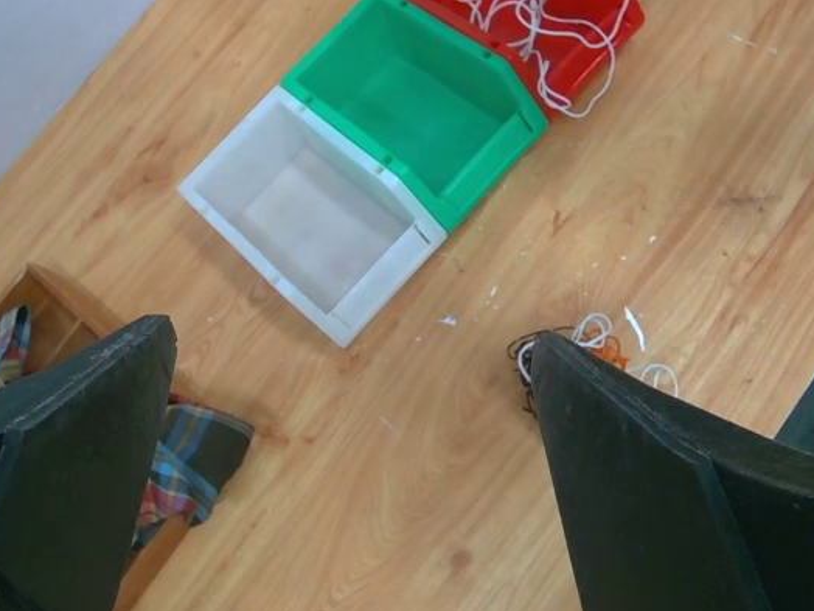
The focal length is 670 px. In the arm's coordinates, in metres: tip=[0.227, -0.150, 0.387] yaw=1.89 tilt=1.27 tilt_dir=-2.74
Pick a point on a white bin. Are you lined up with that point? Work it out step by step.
White bin: pixel (320, 216)
Going straight down, the gripper lands at: (501, 472)
Offset right in the image ~ -0.140 m
Offset up in the image ~ 0.214 m
Image right, in the arm's axes = (cos(yaw), sin(yaw)) = (cos(1.89), sin(1.89)) = (-0.314, 0.949)
Image up, in the arm's axes = (-sin(yaw), cos(yaw)) = (-0.949, -0.314)
Move = offset right * image right + offset up * image up = -0.140 * (-0.314, 0.949) + 0.214 * (-0.949, -0.314) = (-0.159, -0.200) m
New position = tip + move = (0.227, -0.150) + (-0.159, -0.200) = (0.068, -0.350) m
Length of the move = sqrt((-0.159)**2 + (-0.200)**2) = 0.256 m
Lined up (within 0.02 m)? 0.256 >= 0.02, so no
